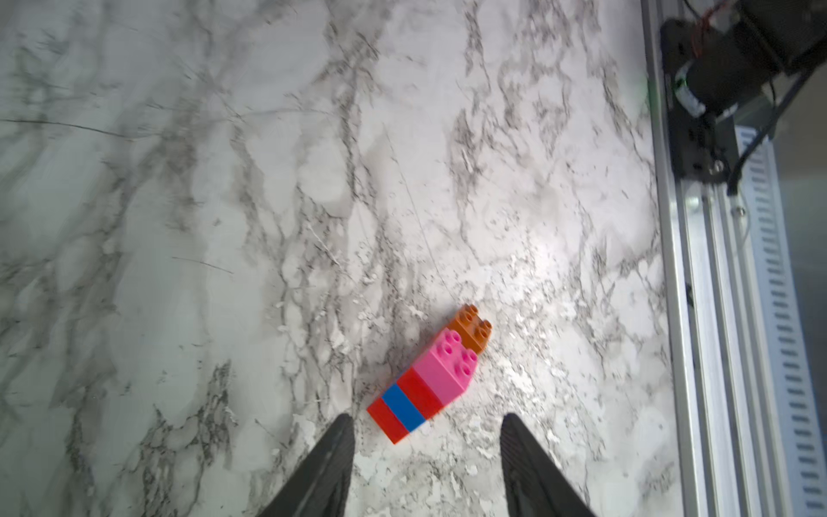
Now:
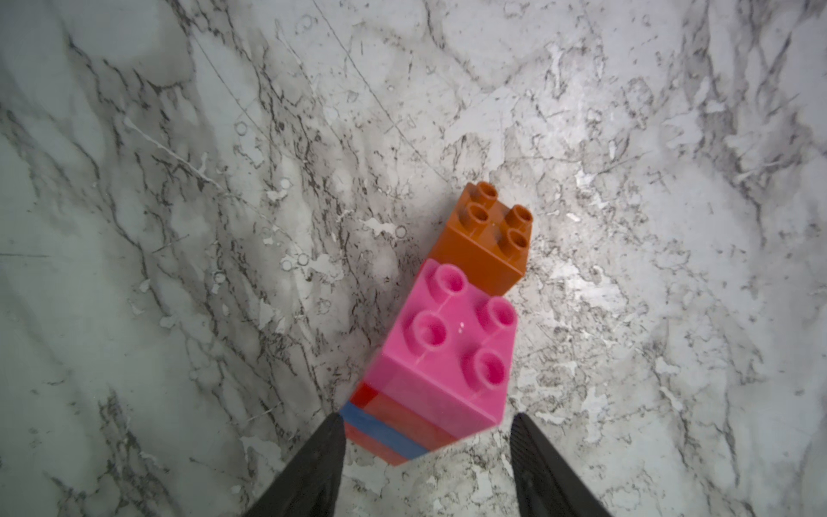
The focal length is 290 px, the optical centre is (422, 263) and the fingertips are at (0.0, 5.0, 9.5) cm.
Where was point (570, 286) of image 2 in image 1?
[506, 372]
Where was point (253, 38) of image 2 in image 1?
[382, 211]
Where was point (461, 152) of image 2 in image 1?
[464, 288]
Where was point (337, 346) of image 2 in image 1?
[373, 370]
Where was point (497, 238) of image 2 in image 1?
[474, 331]
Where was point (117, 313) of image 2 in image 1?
[256, 314]
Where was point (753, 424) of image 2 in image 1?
[600, 491]
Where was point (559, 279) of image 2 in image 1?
[501, 367]
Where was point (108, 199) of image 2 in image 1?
[281, 256]
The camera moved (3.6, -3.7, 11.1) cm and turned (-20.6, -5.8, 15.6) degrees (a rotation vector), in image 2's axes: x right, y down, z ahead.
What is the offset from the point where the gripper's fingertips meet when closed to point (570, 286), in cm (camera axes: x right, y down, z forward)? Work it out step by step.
Match in image 1: (506, 372)
Lens distortion: small, but non-square pixels can throw off triangulation
Depth by eye ≈ 13.1 cm
Right of the camera = (x − centre x) × depth / focal length = (570 − 422) × 13.1 / 290 = 6.7 cm
Down from the camera = (y − centre y) × depth / focal length = (286 − 263) × 13.1 / 290 = 1.0 cm
Offset = (right, down, depth) − fingertips = (6.7, 1.0, 13.1) − (0.0, 5.0, 9.5) = (6.7, -4.0, 3.6) cm
If I closed now, would that point be between the fingertips? no
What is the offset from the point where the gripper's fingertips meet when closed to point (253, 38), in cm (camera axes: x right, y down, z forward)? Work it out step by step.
Match in image 1: (382, 211)
Lens distortion: small
Corrected for the turn = (382, 211) rotated by (20.6, 5.8, -15.6) degrees = (379, 104)
Shift in x = 379 − 253 = 126 px
Pixels from centre = 379 − 422 = -43 px
Depth = (focal length × move right − pixels from centre × move ahead) / shift = (290 × 3.6 − (-43) × 11.1) / 126 = (1044 − (-477.3)) / 126 = 1521.3 / 126 = 12.1 cm
Right of the camera ≈ -7.1 cm
Down from the camera ≈ -8.8 cm
Offset = (right, down, depth) − fingertips = (-7.1, -8.8, 12.1) − (0.0, 5.0, 9.5) = (-7.1, -13.8, 2.6) cm
If I closed now, would that point be between the fingertips? no
